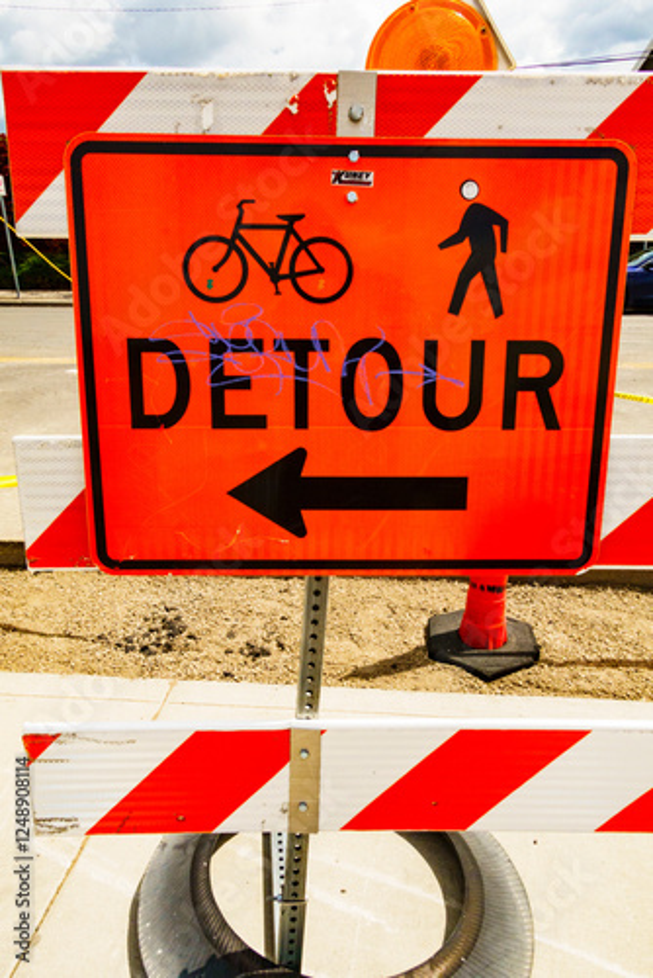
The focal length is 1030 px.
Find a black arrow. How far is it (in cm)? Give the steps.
Location: (343, 491)
Opposite edges: (229, 491), (466, 493)
Span in pixels = √((466 - 229)² + (493 - 491)²) = 237 px
True span ≈ 36.4 cm
Distance = focal length · true span / span in pixels = 1030 · 36.4 / 237 = 158.2 cm
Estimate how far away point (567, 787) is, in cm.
166.2
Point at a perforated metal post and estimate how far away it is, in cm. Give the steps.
Location: (300, 785)
Opposite edges: (288, 965), (319, 577)
Span in pixels = √((319 - 288)² + (965 - 577)²) = 389 px
True span ≈ 66.9 cm
Distance = focal length · true span / span in pixels = 1030 · 66.9 / 389 = 177.1 cm
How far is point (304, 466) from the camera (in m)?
1.572
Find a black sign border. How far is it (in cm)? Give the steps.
Location: (333, 153)
Opposite edges: (83, 356), (614, 321)
Span in pixels = √((614 - 83)² + (356 - 321)²) = 532 px
True span ≈ 75.3 cm
Distance = focal length · true span / span in pixels = 1030 · 75.3 / 532 = 145.8 cm
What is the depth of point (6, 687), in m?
2.935
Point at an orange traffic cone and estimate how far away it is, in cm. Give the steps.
Location: (483, 632)
Opposite edges: (431, 619), (538, 650)
Span in pixels = √((538 - 431)² + (650 - 619)²) = 111 px
True span ≈ 35.1 cm
Distance = focal length · true span / span in pixels = 1030 · 35.1 / 111 = 325.7 cm
